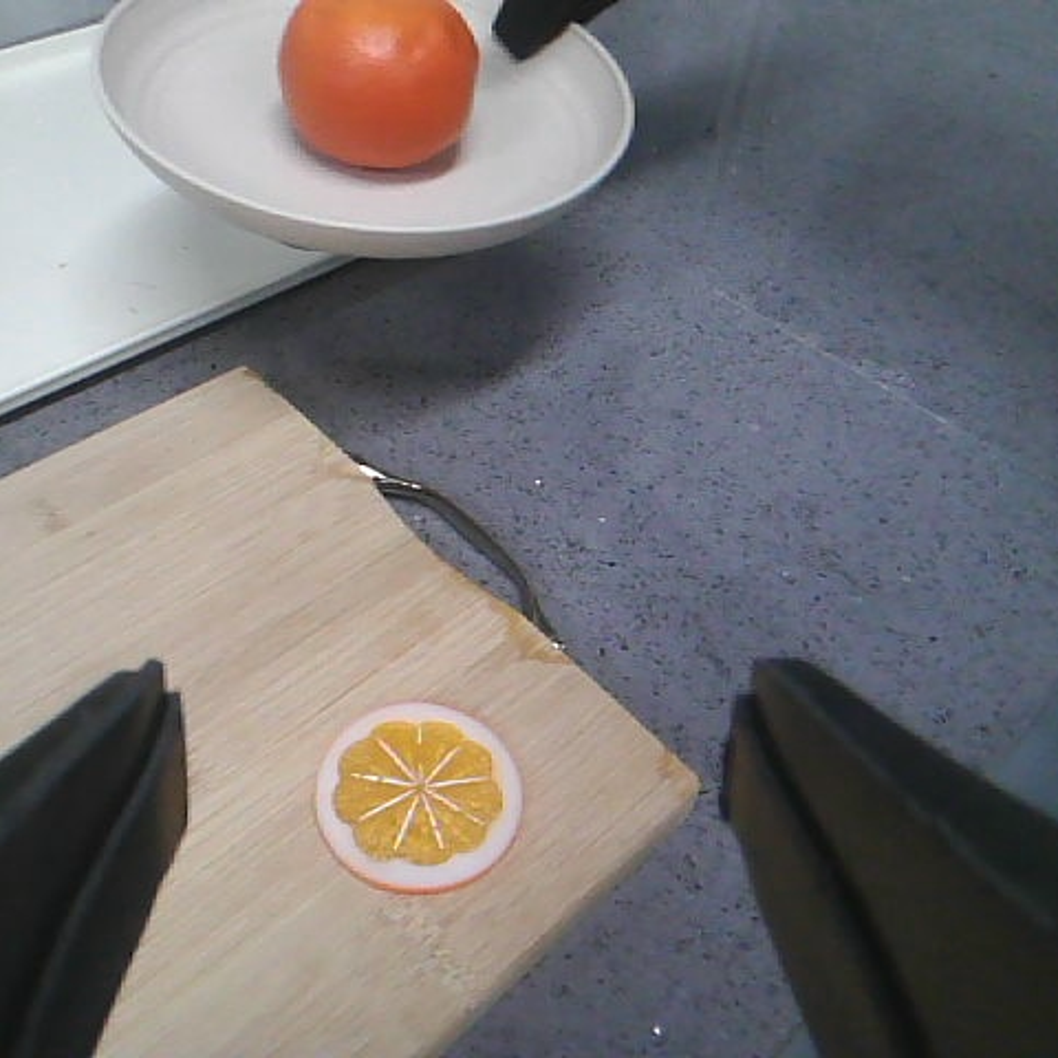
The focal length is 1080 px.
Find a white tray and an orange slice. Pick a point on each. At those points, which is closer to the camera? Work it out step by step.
White tray: pixel (31, 258), depth ≈ 49.4 cm
Orange slice: pixel (419, 799), depth ≈ 30.6 cm
Comparison: 30.6 < 49.4
Closer: orange slice
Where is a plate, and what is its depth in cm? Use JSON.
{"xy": [184, 67], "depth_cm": 42.0}
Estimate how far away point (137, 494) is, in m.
0.38
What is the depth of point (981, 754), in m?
0.35
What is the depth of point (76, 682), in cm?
33.1
